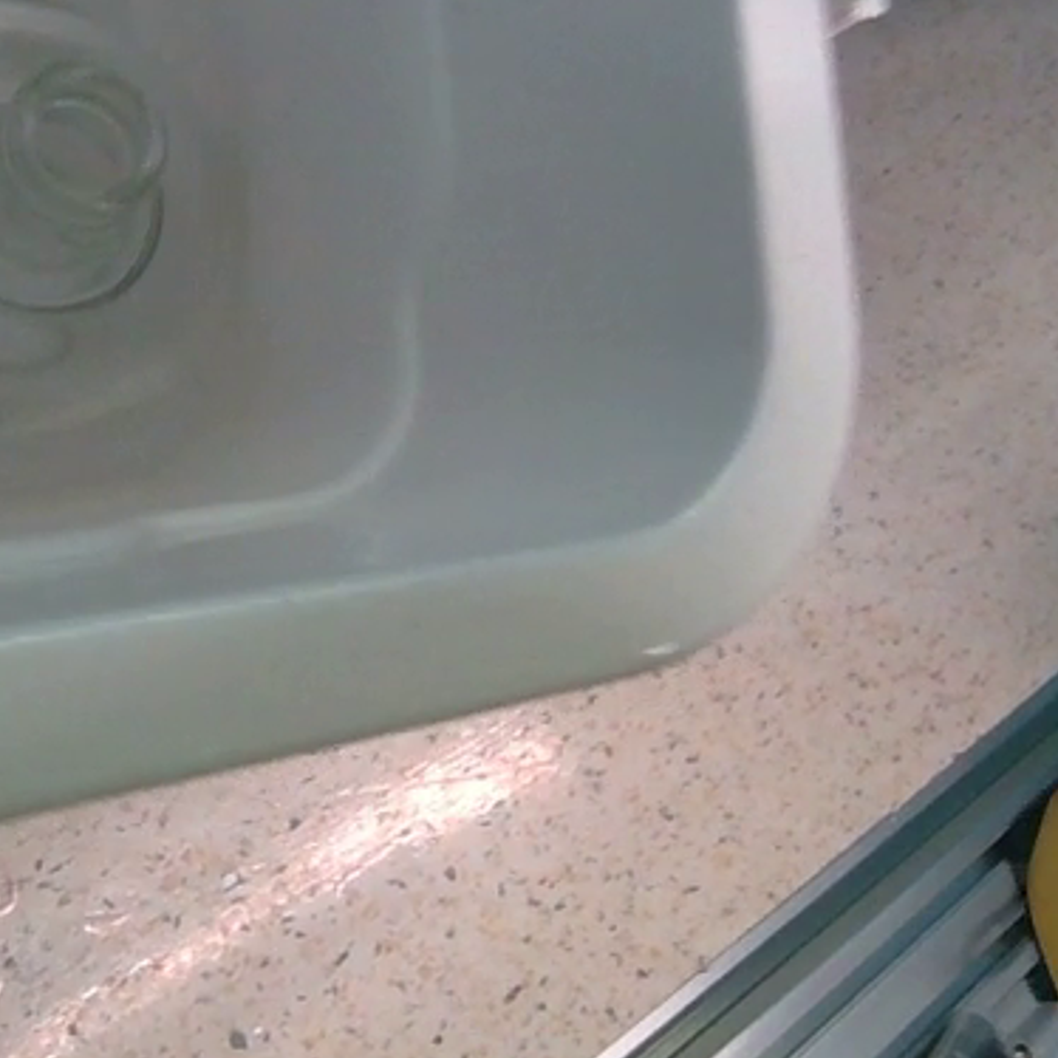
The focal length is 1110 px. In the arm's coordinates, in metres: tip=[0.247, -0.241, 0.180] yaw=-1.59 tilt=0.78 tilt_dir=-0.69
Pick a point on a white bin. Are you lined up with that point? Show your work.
White bin: at (782, 326)
Spot straight below the gripper: (85, 668)
Offset right in the picture ≈ 0.032 m
Offset up in the picture ≈ 0.048 m
Picture right, in the arm's axes = (cos(yaw), sin(yaw)) = (cos(-1.59), sin(-1.59)) = (-0.019, -1.000)
Picture up, in the arm's axes = (-sin(yaw), cos(yaw)) = (1.000, -0.019)
Move = offset right · picture right + offset up · picture up = 0.032 · (-0.019, -1.000) + 0.048 · (1.000, -0.019) = (0.047, -0.033) m
New position = tip + move = (0.247, -0.241) + (0.047, -0.033) = (0.294, -0.274) m
Length of the move = √(0.047² + (-0.033)²) = 0.057 m
Lined up (within 0.02 m)? 0.057 ≥ 0.02, so no
